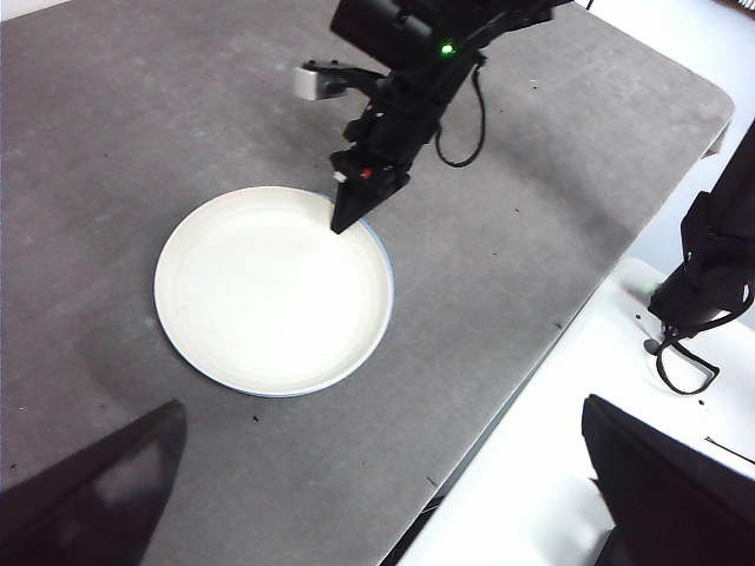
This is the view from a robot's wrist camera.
How wide is the white plate at (274,303) from the gripper's point of view? [centimetres] Number only.
22.7
